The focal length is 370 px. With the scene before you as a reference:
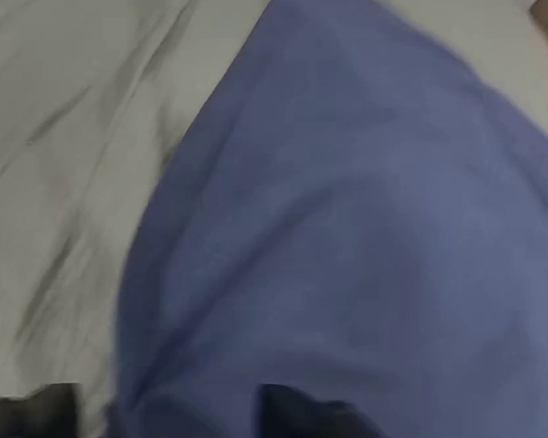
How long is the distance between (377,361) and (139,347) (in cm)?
12.0

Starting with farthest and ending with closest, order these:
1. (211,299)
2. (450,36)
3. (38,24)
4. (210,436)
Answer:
(450,36)
(38,24)
(211,299)
(210,436)

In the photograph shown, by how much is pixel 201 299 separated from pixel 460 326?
0.540 feet

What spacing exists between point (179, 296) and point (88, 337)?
0.140 feet

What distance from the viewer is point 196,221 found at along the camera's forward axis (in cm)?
17.3

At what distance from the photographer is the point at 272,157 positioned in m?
0.21

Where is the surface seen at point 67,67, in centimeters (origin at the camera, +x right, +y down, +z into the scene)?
(-11.5, -9.1, 18.1)

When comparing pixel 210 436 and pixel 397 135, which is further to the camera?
pixel 397 135

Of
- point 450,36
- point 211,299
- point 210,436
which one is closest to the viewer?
point 210,436

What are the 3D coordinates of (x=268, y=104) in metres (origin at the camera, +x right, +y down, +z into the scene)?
(-0.002, -0.070, 0.225)

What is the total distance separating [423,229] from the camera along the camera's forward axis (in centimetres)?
23.4

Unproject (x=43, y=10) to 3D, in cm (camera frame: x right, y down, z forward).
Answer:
(-14.8, -14.9, 19.4)

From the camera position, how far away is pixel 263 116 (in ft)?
0.72

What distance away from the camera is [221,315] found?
6.28 inches

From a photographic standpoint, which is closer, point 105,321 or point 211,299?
point 105,321

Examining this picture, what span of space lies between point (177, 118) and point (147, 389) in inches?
5.48

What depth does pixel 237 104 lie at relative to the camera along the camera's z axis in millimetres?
216

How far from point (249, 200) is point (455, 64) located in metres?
0.33

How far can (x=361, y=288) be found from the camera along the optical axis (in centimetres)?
19.7

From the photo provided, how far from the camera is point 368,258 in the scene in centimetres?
20.7

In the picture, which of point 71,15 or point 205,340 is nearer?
point 205,340

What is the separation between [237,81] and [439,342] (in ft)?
0.66

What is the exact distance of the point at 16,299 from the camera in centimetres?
12.4
